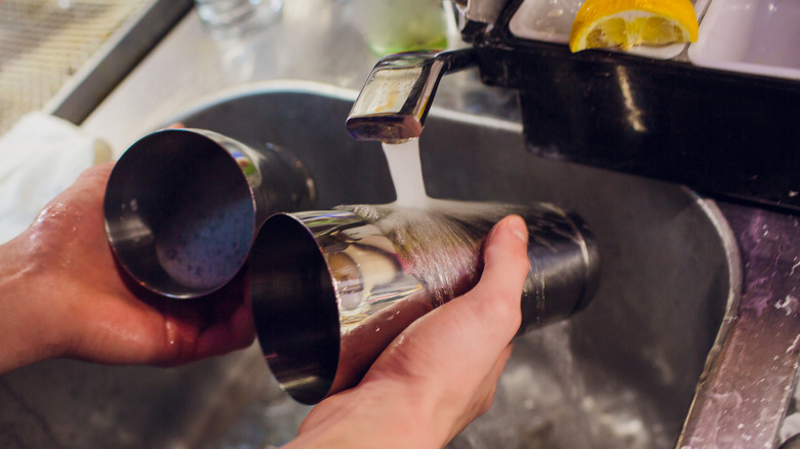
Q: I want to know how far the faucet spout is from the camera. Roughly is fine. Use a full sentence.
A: The camera is separated from the faucet spout by 0.38 meters.
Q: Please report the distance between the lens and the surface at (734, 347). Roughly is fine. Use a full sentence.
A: The surface at (734, 347) appears at a camera distance of 0.39 meters.
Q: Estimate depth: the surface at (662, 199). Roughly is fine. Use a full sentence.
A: The distance from the camera to the surface at (662, 199) comes out to 0.47 meters.
